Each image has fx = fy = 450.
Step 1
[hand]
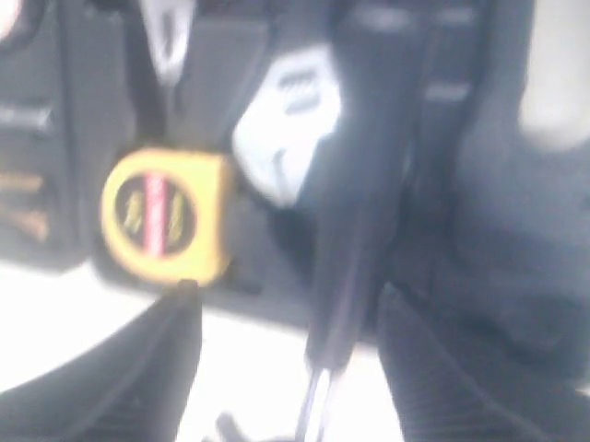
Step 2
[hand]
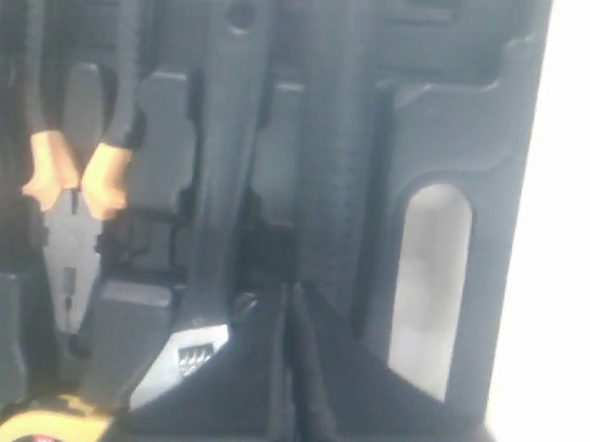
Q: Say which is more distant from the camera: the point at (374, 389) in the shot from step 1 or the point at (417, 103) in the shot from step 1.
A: the point at (374, 389) in the shot from step 1
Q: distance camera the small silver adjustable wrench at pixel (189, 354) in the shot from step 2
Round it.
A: approx. 7 inches
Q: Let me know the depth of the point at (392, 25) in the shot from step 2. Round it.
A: approx. 7 inches
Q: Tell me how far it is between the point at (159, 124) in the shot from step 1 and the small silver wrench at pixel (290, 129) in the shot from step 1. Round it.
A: approx. 2 inches
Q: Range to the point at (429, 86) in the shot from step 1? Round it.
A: approx. 6 inches
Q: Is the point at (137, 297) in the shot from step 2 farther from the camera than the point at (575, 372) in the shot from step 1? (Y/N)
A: Y
